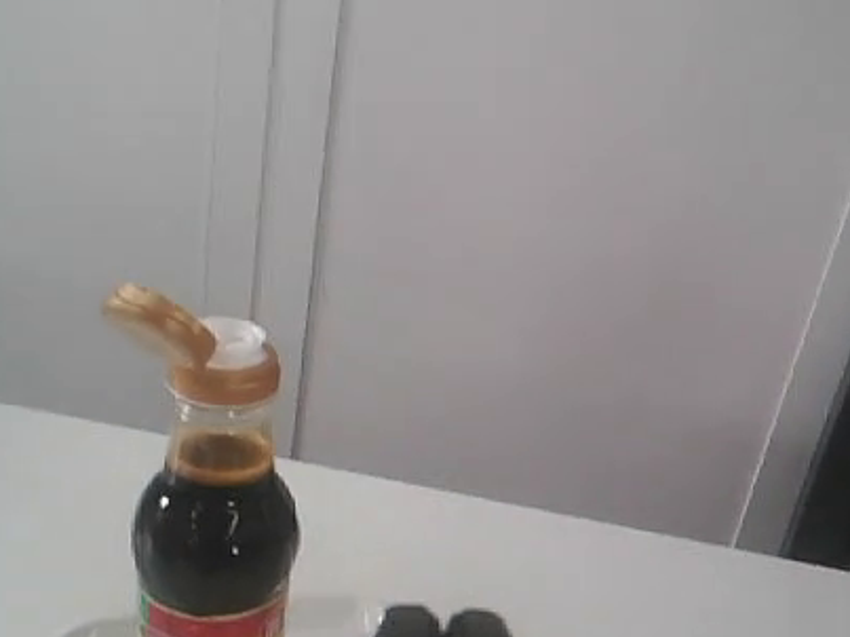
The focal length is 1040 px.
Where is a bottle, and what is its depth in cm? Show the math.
Position in the image: (218, 528)
Edges: (139, 570), (292, 562)
Apparent span = sqrt((292 - 139)**2 + (570 - 562)**2) = 153 px
True span ~ 5.8 cm
Distance from the camera = focal length * true span / apparent span = 1040 * 5.8 / 153 = 39.4 cm
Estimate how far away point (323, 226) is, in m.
1.129
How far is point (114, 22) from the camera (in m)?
1.060
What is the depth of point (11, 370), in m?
1.258
